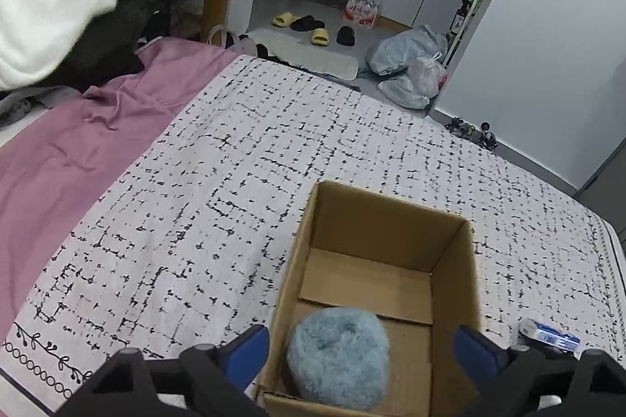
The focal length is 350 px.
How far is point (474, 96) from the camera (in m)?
1.426
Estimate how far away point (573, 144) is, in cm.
142.6
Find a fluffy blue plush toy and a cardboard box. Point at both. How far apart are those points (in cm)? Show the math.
Fluffy blue plush toy: pixel (338, 349), depth ≈ 24.0 cm
Cardboard box: pixel (395, 259), depth ≈ 37.9 cm
Gap in the image plane ≈ 8.0 cm
Depth gap = 37.9 - 24.0 = 13.9 cm
Total distance = sqrt(gap in the image plane^2 + depth gap^2) = sqrt(8.0^2 + 13.9^2) = 16.0 cm
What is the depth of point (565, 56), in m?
1.131
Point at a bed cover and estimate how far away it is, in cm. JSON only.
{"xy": [178, 257], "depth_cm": 30.3}
